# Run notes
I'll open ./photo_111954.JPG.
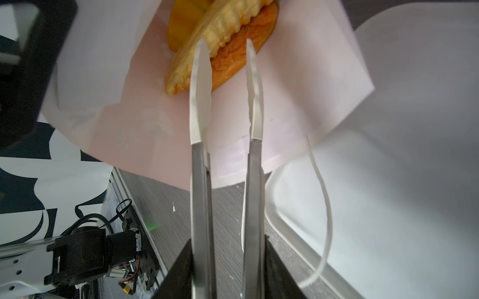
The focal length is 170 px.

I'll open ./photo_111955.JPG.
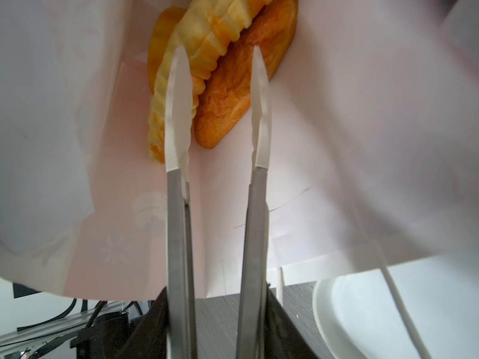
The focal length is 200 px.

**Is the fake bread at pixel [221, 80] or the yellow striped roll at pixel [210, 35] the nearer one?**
the yellow striped roll

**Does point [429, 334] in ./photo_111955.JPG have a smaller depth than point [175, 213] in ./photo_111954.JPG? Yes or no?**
yes

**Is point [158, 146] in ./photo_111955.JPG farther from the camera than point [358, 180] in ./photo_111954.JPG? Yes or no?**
yes

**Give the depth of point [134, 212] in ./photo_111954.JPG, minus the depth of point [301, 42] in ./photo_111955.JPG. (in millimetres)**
278 millimetres

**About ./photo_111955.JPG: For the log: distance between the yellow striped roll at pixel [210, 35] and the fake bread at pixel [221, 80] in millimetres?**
33 millimetres

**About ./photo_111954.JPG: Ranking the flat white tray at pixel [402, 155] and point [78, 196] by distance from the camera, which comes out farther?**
point [78, 196]

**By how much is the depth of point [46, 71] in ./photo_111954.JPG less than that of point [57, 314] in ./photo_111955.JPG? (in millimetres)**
460 millimetres

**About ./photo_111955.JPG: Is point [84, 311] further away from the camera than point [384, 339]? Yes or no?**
yes

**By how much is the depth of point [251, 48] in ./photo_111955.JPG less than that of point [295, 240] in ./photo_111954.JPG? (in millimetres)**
25 millimetres

